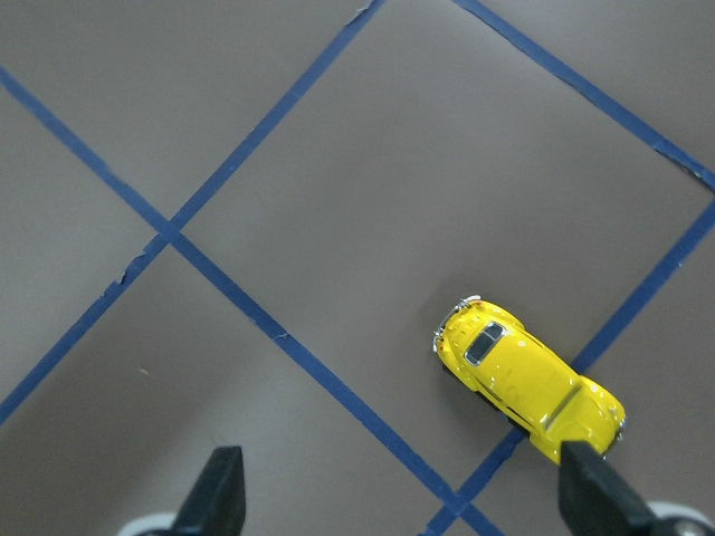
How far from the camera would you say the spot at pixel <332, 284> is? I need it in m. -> Around 0.321 metres
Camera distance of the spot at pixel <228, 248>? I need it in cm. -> Around 33.0 centimetres
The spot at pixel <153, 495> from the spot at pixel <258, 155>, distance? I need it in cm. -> Around 22.1 centimetres
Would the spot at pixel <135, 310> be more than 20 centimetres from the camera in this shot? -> Yep
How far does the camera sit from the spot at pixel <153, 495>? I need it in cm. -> Around 31.4 centimetres
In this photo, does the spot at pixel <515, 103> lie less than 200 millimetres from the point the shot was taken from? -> Nope
